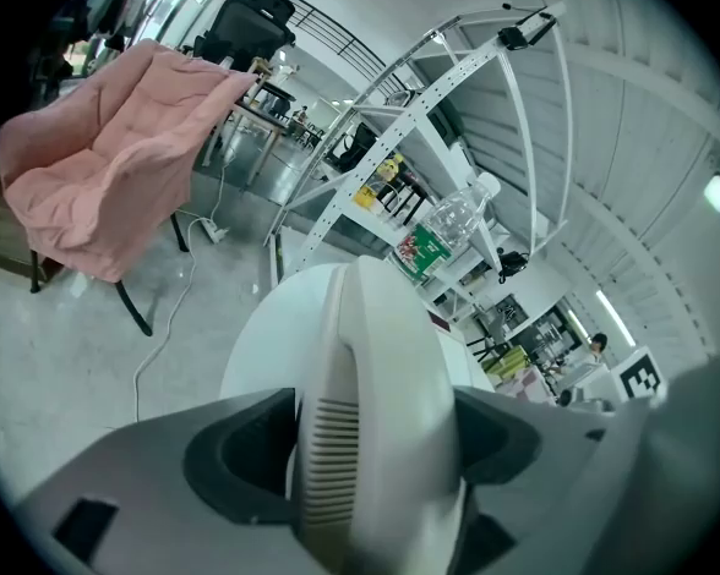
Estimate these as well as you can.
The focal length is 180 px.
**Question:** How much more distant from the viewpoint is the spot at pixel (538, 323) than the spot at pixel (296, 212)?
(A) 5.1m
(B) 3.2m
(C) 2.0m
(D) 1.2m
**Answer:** B

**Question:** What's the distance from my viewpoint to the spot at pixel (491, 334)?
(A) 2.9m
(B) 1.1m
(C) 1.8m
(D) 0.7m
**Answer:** C

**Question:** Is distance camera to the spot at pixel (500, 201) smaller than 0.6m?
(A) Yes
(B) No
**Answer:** B

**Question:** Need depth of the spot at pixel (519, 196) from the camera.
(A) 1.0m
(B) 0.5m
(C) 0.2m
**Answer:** A

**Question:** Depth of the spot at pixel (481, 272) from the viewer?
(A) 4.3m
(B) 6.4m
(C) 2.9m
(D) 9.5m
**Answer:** A

